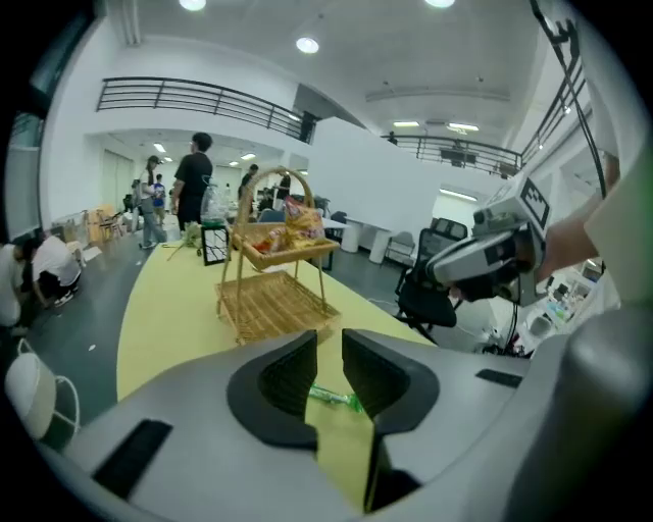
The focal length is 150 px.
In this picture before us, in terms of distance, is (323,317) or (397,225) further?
(397,225)

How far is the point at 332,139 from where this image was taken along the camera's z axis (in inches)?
146.08

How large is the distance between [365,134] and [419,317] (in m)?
4.058

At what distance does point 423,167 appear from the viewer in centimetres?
256.8

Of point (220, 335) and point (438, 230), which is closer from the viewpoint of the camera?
point (220, 335)

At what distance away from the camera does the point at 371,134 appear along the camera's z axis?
302.0 cm

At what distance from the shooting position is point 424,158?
12.552 ft

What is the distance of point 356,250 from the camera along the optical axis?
11.688ft

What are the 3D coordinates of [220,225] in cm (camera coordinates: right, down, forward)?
(-42.4, -12.9, 53.5)

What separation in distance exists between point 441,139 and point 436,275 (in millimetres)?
5820

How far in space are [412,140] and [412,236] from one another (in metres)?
3.804

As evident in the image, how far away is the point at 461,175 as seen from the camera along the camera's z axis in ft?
9.640

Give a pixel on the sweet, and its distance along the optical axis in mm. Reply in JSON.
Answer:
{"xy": [332, 397], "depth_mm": 209}

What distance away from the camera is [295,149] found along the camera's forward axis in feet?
13.204

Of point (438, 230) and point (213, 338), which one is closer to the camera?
point (213, 338)

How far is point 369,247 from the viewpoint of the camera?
3.557 metres

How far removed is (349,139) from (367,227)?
2.410 meters

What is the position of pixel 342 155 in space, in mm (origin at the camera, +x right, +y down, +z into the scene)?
(376, -2703, 3604)
